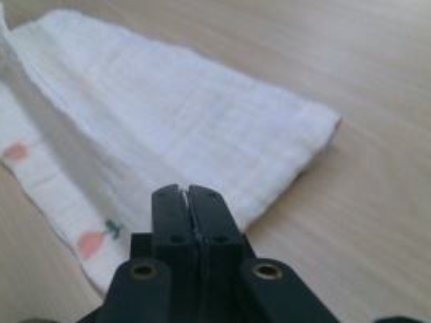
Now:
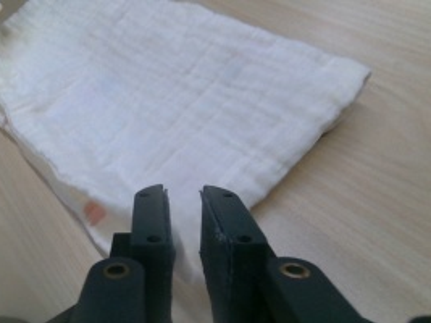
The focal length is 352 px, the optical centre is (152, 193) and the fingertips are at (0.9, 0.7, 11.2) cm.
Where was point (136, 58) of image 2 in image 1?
[128, 97]
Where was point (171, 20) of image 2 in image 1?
[162, 62]
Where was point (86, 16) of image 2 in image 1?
[83, 52]
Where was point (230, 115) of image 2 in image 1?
[213, 155]
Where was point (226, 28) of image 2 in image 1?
[212, 72]
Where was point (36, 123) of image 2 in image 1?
[34, 156]
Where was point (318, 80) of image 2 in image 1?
[294, 125]
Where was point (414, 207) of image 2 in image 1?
[381, 245]
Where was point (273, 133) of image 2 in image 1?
[252, 173]
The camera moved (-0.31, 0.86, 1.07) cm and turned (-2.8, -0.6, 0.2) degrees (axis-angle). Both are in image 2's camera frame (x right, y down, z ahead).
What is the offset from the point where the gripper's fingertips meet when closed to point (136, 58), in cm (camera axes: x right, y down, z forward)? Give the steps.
Same point in image 1: (128, 97)
Lens distortion: small
Corrected for the turn = (128, 97) rotated by (2.8, 0.6, -0.2) degrees = (131, 78)
Parallax in y = 78 - 58 = 20 px
Pixels from centre = 78 - 193 = -115 px
Depth = (focal length · move down - pixels from centre · move ahead) / parallax = (352 · 0.86 - (-115) · 1.07) / 20 = (302.72 - (-123.05)) / 20 = 425.77 / 20 = 21.3 cm
Right of the camera = (x - centre x) · depth / focal length = (136 - 152) · 21.3 / 352 = -1.0 cm
Down from the camera = (y - centre y) · depth / focal length = (58 - 193) · 21.3 / 352 = -8.2 cm
Offset = (right, down, depth) - fingertips = (-1.0, -8.2, 21.3) - (0.9, 0.7, 11.2) = (-1.9, -8.9, 10.1) cm
Between the fingers? no
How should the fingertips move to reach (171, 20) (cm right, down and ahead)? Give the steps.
Same point in image 1: (162, 62)
Lens distortion: small
Corrected for the turn = (162, 62) rotated by (2.8, 0.6, -0.2) degrees = (165, 42)
Parallax in y = 42 - 20 = 22 px
Pixels from centre = 42 - 193 = -151 px
Depth = (focal length · move down - pixels from centre · move ahead) / parallax = (352 · 0.86 - (-151) · 1.07) / 22 = (302.72 - (-161.57)) / 22 = 464.29 / 22 = 21.1 cm
Right of the camera = (x - centre x) · depth / focal length = (171 - 152) · 21.1 / 352 = 1.1 cm
Down from the camera = (y - centre y) · depth / focal length = (20 - 193) · 21.1 / 352 = -10.4 cm
Offset = (right, down, depth) - fingertips = (1.1, -10.4, 21.1) - (0.9, 0.7, 11.2) = (0.2, -11.1, 9.9) cm
Between the fingers? no
